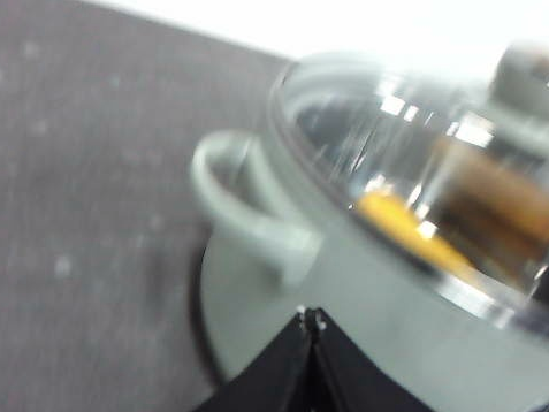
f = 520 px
camera distance: the steamer seen at (396, 300) less than the spot at (32, 175)?
[a] Yes [b] No
a
If you measured from the camera, would the spot at (121, 22) or the spot at (198, 298) be closer?
[a] the spot at (198, 298) [b] the spot at (121, 22)
a
What is the depth value of the spot at (498, 372)?
[a] 17.6 centimeters [b] 35.6 centimeters [c] 72.2 centimeters
a
Check: the spot at (343, 63) nearer than 79 centimeters to camera?
[a] No [b] Yes
b
Let me know whether the spot at (419, 221) is farther from the camera than 61 centimeters.
[a] Yes [b] No
b
camera to the spot at (311, 13) distance pls
[a] 11.5 centimeters [b] 41.4 centimeters [c] 78.7 centimeters [d] 21.8 centimeters
c
